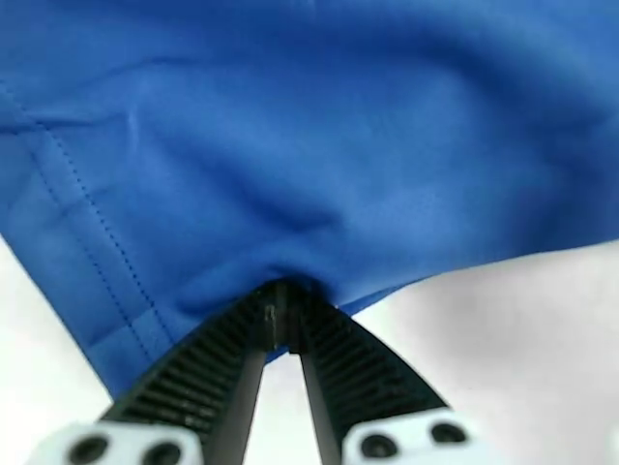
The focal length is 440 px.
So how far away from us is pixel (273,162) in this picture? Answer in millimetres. 119 millimetres
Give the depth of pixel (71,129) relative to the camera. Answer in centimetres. 12.1 centimetres
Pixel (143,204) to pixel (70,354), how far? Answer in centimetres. 5.7 centimetres
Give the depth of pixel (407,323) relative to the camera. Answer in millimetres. 134 millimetres
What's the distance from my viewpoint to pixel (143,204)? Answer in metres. 0.126 metres
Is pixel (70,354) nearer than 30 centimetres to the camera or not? yes
